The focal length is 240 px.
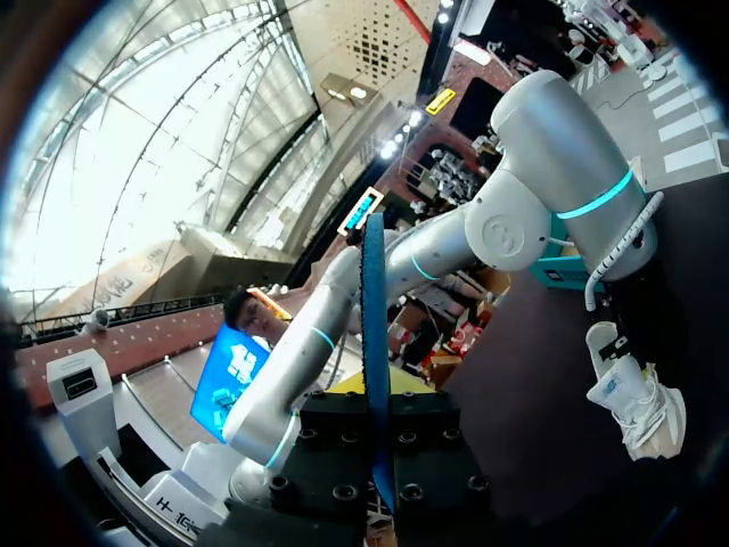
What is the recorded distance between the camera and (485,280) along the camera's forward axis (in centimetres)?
288.6

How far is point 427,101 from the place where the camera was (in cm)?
491.3

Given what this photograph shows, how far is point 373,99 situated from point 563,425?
6784 mm

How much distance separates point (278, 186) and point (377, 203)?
2.82 meters

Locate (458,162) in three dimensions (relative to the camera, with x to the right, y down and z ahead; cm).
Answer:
(155.4, -238.0, 425.1)

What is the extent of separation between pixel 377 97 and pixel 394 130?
3.758ft

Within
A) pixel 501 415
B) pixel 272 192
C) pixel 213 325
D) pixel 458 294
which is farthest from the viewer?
pixel 272 192

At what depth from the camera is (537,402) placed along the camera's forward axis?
0.43 meters

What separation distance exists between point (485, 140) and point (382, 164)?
10.614 ft

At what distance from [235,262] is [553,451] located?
5925 millimetres

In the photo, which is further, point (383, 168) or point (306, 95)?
point (383, 168)

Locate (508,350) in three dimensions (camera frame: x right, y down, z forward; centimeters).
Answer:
(40.6, 22.3, 66.7)

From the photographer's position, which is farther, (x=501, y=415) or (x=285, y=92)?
(x=285, y=92)

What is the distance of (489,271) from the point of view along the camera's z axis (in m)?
2.94

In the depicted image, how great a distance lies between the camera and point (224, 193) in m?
4.28

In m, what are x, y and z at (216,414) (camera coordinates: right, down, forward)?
(-1.176, 0.957, 1.216)

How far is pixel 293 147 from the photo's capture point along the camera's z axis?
5071mm

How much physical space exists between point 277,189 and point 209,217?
1961mm

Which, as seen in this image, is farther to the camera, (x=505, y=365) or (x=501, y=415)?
(x=505, y=365)

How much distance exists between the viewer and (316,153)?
227.84 inches

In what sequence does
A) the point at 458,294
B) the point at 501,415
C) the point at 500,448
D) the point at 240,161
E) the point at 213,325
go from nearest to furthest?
1. the point at 500,448
2. the point at 501,415
3. the point at 458,294
4. the point at 213,325
5. the point at 240,161

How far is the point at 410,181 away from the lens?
6.35m

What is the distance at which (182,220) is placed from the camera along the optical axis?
3.61 m
